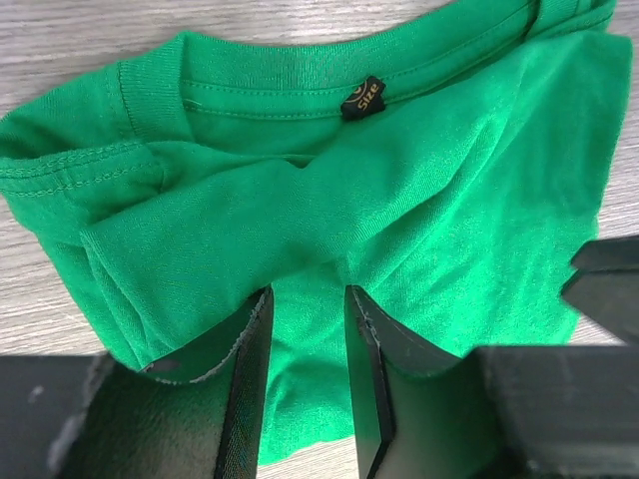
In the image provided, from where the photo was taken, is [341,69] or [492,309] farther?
[492,309]

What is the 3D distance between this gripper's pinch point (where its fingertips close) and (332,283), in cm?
1.1

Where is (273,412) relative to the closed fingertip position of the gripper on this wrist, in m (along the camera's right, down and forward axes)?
(-0.018, 0.058, 0.025)

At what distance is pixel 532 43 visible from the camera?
0.15 meters

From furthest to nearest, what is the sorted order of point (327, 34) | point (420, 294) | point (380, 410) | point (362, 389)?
1. point (420, 294)
2. point (327, 34)
3. point (362, 389)
4. point (380, 410)

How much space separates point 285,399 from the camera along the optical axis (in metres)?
0.18

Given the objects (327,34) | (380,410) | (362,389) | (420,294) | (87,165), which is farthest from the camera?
(420,294)

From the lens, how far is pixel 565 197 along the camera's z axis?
17.5cm

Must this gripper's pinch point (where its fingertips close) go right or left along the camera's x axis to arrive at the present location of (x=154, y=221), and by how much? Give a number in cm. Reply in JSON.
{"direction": "left", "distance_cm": 4.9}

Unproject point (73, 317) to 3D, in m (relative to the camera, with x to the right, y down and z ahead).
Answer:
(-0.104, 0.032, 0.163)

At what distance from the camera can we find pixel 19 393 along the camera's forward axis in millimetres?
32

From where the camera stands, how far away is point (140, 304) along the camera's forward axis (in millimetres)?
124

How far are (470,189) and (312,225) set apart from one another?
0.244 feet

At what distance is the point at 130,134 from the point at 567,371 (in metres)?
0.13

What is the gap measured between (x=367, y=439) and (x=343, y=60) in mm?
129

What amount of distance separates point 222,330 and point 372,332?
0.123 feet

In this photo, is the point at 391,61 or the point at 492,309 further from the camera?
the point at 492,309

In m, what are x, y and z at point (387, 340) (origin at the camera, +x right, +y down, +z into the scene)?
(0.016, 0.023, 0.090)

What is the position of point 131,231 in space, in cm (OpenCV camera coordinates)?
(-5.9, -0.3, 12.1)

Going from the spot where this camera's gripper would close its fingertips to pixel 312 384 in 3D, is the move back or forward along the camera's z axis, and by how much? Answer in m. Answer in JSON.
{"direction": "forward", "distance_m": 0.031}

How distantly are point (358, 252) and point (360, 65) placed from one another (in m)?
0.07

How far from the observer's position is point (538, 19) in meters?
0.16

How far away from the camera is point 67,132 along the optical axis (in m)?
0.12

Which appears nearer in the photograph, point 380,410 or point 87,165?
point 380,410

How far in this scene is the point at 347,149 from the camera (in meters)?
0.14

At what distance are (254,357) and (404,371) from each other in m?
0.04

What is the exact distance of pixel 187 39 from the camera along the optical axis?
129 mm
